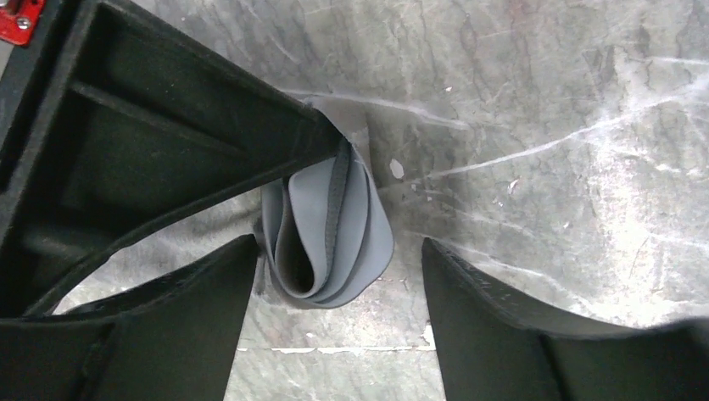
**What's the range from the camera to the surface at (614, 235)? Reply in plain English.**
The depth is 137mm.

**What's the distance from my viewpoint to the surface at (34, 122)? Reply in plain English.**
83mm from the camera.

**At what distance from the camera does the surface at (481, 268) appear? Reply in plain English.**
About 154mm from the camera.

